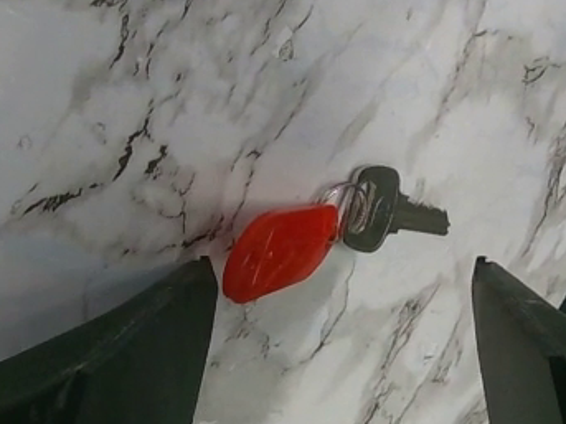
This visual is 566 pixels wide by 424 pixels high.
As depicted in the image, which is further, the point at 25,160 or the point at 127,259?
the point at 127,259

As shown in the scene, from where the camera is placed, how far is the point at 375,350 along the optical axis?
0.216 metres

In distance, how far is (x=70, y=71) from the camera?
0.395 ft

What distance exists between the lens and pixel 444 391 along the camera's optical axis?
0.259 metres

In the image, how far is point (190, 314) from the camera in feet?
0.443

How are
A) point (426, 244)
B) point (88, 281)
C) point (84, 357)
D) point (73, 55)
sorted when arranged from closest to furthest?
1. point (84, 357)
2. point (73, 55)
3. point (88, 281)
4. point (426, 244)

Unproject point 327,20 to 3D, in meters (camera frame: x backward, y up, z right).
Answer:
(-0.148, 0.044, 0.010)

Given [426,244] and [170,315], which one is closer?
[170,315]

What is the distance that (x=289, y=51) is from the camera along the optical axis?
146mm

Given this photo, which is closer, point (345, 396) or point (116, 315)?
point (116, 315)

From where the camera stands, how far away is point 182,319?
130 millimetres

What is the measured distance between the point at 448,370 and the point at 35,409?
0.203 m

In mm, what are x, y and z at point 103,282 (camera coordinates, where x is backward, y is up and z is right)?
(-143, -15, -37)

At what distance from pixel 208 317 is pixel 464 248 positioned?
110mm

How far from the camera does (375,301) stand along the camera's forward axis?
204mm

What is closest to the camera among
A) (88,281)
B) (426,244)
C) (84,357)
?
(84,357)

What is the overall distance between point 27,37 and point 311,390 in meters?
0.133

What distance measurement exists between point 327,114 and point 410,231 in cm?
5.8

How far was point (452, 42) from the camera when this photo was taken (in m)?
0.176

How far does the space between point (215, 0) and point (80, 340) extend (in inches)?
2.74

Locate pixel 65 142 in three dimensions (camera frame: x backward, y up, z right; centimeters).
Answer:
(-12.5, 1.3, -4.0)

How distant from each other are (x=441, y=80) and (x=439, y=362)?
117mm

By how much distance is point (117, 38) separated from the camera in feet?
0.402
